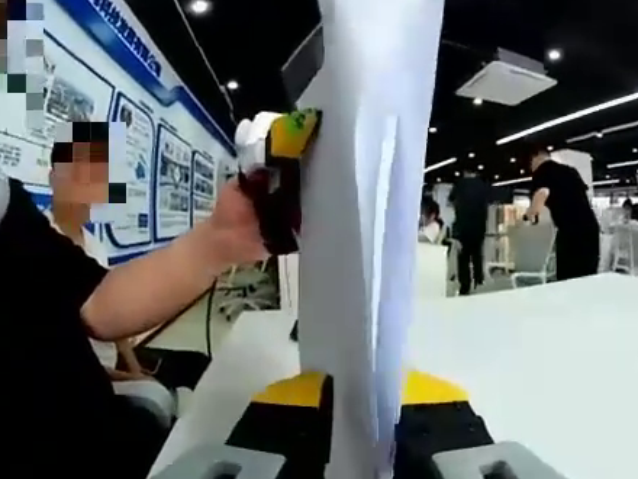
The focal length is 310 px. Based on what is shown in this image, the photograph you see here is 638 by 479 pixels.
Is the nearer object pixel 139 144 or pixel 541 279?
pixel 541 279

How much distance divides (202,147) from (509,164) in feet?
16.367

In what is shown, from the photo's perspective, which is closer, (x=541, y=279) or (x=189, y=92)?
(x=541, y=279)

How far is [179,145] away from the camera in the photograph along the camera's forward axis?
288.7cm

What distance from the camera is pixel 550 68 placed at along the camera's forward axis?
2.387 m

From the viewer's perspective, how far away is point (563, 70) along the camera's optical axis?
2325 millimetres

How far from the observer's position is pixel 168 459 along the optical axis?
17.6 cm

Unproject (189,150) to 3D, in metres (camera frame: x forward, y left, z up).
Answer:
(3.196, 1.513, 1.005)

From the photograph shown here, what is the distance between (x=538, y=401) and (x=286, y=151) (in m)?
0.327

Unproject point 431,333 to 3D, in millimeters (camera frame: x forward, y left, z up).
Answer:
(457, -179, -153)

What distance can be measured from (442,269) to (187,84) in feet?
10.411

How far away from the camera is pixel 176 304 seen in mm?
335

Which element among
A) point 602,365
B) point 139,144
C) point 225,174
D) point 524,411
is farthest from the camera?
point 225,174

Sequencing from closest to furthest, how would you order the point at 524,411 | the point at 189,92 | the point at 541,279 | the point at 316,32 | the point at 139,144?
the point at 524,411 → the point at 316,32 → the point at 541,279 → the point at 139,144 → the point at 189,92

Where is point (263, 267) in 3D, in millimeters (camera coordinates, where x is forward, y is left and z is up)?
(3251, 603, -302)

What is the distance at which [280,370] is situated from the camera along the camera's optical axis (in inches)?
14.14

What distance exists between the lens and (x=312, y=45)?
860mm

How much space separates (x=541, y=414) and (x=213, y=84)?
13.985 ft

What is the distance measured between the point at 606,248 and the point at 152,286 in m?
3.711

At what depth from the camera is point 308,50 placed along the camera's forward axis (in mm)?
892

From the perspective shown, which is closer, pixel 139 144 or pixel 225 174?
pixel 139 144

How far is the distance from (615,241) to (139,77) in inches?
185.08

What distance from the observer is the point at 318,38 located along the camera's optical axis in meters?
0.818
